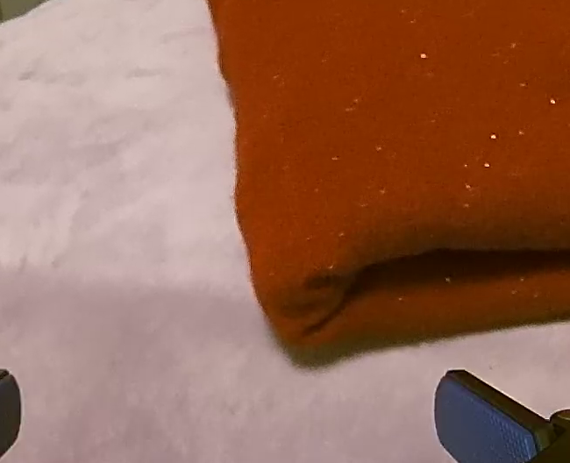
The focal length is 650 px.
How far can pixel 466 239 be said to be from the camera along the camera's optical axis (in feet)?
0.74

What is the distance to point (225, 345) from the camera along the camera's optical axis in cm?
25.8

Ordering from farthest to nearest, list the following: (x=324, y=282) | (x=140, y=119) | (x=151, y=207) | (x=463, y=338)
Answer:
(x=140, y=119) → (x=151, y=207) → (x=463, y=338) → (x=324, y=282)

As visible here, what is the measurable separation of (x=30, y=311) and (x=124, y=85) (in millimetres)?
165

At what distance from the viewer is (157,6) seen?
43.9cm

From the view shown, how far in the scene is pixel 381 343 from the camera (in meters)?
0.26

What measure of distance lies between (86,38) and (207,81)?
4.25 inches

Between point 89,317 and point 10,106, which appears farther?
point 10,106

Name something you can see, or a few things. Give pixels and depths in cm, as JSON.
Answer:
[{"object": "lilac plush bed cover", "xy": [13, 200], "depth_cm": 31.9}]

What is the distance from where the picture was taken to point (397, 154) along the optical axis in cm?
22.4

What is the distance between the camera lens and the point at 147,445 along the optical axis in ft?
0.76

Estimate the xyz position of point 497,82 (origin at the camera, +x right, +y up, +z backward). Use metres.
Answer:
(0.085, 0.058, -0.247)

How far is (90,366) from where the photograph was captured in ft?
0.83

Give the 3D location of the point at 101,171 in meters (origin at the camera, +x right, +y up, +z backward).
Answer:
(-0.094, 0.031, -0.329)

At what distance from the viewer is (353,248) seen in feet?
0.70

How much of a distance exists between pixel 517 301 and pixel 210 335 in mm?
123

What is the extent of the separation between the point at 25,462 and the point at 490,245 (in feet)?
0.63

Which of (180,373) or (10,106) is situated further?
(10,106)
